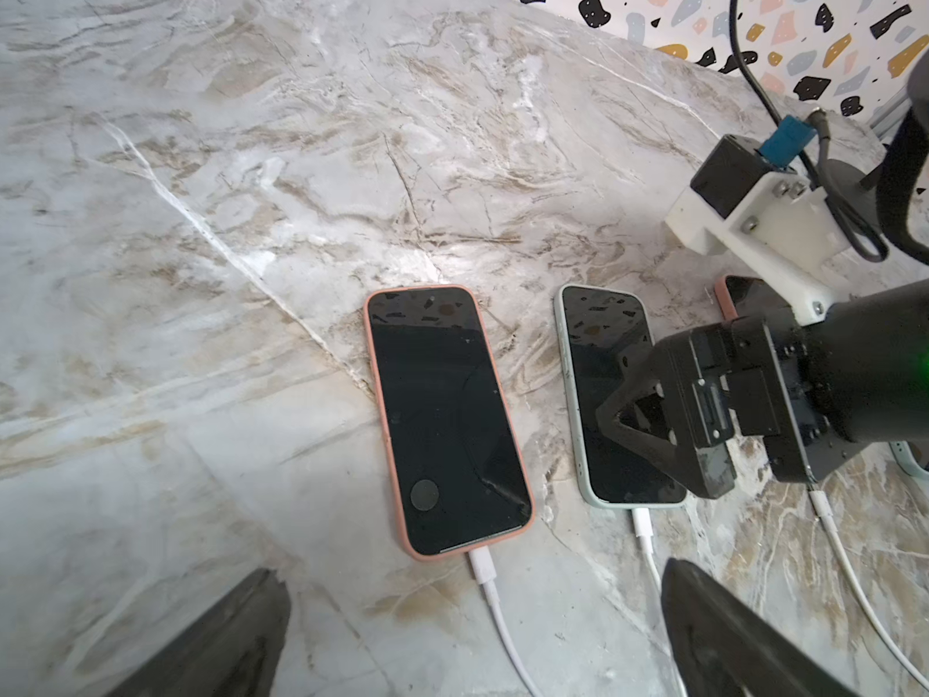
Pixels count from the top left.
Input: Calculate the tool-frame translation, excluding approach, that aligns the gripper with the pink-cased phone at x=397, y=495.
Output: left 1.5 in, then down 2.2 in
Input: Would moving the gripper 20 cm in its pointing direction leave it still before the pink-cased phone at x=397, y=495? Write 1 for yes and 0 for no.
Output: 0
